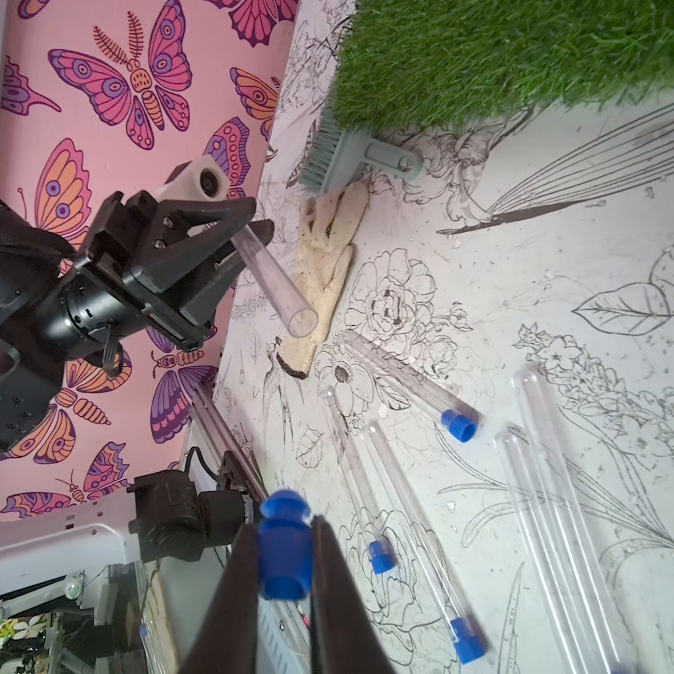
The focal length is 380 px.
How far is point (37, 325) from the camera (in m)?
0.280
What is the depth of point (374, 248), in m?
0.370
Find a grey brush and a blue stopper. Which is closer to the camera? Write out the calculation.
Grey brush: at (342, 161), depth ≈ 41.8 cm
Blue stopper: at (281, 550), depth ≈ 8.4 cm
Compare the depths: 8.4 < 41.8
Answer: blue stopper
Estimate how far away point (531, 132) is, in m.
0.252
